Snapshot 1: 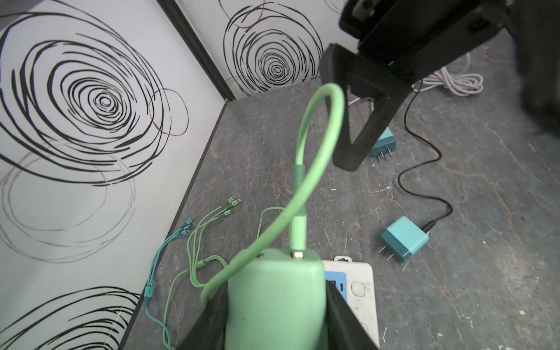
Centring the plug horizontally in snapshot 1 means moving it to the left.
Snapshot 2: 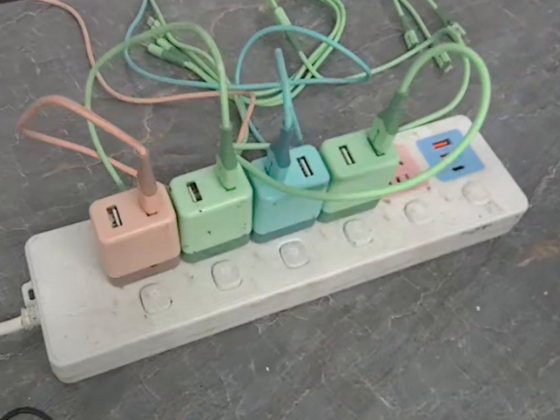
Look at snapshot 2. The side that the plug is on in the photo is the left.
